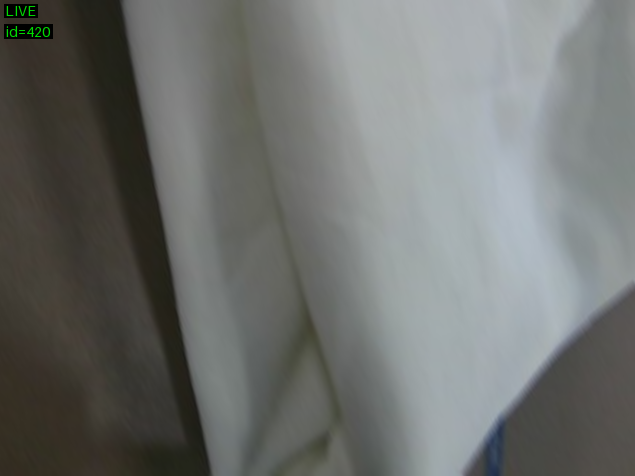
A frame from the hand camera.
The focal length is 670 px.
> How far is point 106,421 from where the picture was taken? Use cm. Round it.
15 centimeters
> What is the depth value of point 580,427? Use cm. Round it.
31 centimeters
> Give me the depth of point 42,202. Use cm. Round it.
13 centimeters
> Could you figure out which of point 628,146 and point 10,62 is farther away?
Point 628,146
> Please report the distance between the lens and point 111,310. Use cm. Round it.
15 centimeters
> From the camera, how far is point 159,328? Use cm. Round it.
16 centimeters
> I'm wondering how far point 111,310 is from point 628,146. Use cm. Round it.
23 centimeters
